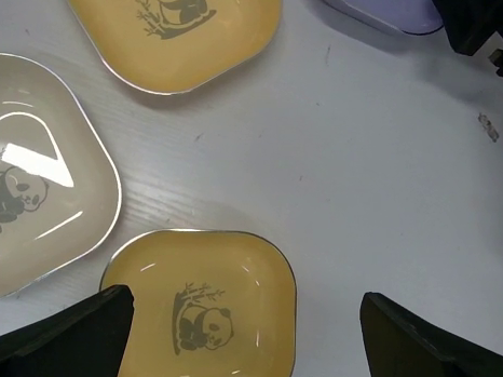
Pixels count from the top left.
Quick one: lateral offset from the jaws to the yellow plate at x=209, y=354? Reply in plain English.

3.6 centimeters left, approximately.

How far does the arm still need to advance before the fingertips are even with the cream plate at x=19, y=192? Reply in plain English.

About 14.0 centimeters.

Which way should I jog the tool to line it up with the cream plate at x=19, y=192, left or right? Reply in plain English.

The answer is left.

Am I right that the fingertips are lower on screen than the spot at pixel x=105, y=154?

Yes.

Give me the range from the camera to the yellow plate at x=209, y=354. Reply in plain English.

Close to 34.1 centimeters.

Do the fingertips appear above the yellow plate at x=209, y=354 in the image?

Yes.

